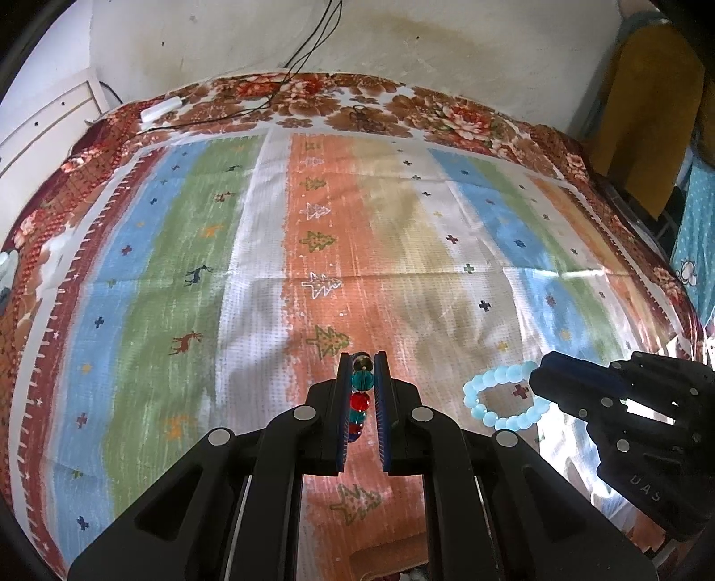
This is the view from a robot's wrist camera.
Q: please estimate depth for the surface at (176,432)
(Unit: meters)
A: Its depth is about 0.169 meters.
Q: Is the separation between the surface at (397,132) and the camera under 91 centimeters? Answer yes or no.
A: yes
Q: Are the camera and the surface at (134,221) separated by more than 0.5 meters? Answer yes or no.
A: no
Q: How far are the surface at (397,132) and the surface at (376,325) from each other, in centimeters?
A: approx 56.7 centimeters
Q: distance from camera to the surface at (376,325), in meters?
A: Approximately 0.276 meters.
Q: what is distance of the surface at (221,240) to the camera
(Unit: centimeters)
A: 30.5 centimeters, roughly.
